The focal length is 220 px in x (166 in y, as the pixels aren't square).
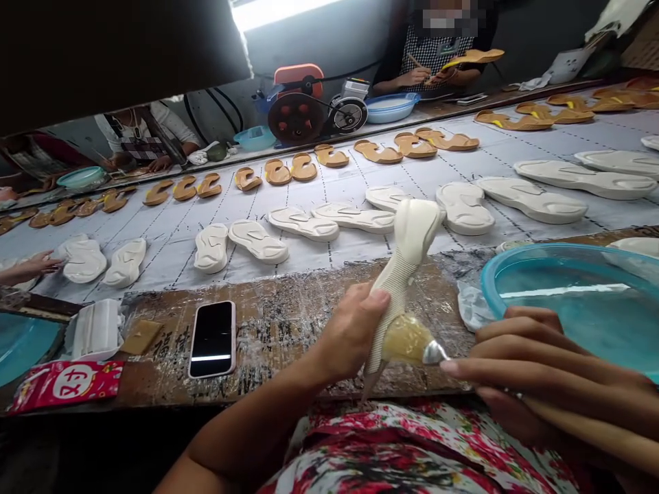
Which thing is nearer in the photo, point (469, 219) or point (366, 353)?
point (366, 353)

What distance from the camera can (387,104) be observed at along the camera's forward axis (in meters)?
0.985

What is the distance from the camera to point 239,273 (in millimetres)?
499

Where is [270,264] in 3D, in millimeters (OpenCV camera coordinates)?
(-144, 57, 511)

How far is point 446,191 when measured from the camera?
62.8 cm

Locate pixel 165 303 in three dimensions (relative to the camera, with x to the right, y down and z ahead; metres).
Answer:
(-0.356, 0.164, 0.423)

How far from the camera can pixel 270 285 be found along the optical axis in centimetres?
42.9

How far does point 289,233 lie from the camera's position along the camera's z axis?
584 millimetres

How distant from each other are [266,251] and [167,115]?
122.6 cm

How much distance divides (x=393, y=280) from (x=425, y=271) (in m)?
0.271

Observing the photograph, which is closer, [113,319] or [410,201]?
[410,201]

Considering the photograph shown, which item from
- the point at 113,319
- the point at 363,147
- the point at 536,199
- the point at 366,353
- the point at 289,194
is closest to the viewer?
the point at 366,353

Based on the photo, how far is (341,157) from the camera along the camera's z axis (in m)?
0.878

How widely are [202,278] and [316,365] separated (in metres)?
0.452

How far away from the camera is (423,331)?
16.8 cm

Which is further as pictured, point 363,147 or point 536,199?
point 363,147

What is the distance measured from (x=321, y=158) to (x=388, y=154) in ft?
0.812

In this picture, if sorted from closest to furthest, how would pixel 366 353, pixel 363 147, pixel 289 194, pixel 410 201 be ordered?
pixel 366 353 → pixel 410 201 → pixel 289 194 → pixel 363 147

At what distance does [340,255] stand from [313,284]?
0.434 feet

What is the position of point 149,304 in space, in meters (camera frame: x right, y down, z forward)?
(-0.392, 0.168, 0.421)

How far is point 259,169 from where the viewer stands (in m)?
0.912

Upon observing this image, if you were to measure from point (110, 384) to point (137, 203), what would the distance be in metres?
0.900

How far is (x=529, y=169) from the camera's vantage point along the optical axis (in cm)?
65.7
